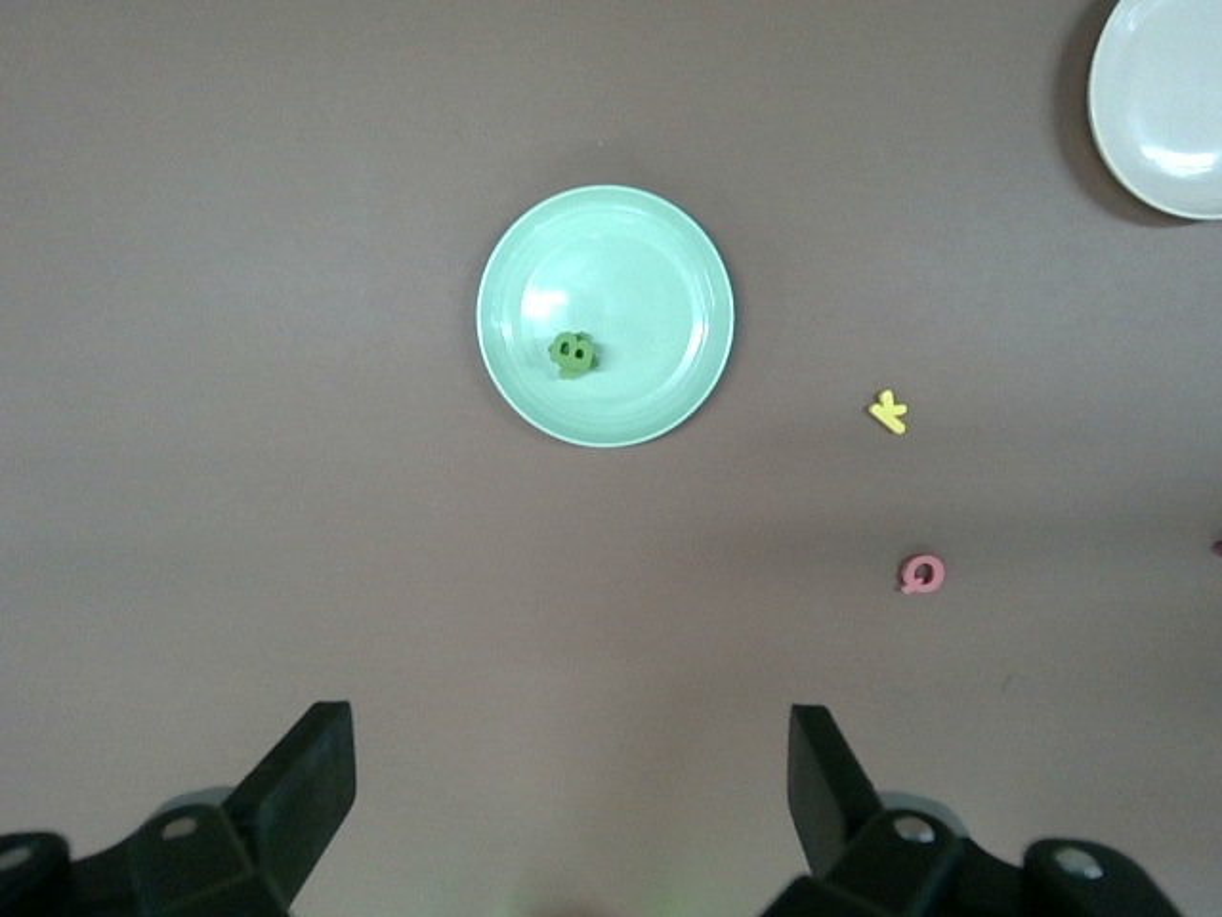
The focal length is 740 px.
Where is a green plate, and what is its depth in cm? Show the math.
Location: (604, 262)
Edge pixels: (605, 186), (605, 446)
Size in pixels = 446 - 186 = 260 px
Actual size ~ 19.9 cm
Distance from the camera = focal length * actual size / size in pixels = 740 * 19.9 / 260 = 56.6 cm
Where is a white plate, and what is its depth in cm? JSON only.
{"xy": [1156, 71], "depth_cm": 55.4}
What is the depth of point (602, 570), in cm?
63.4
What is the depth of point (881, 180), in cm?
57.8
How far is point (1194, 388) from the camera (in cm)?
60.2
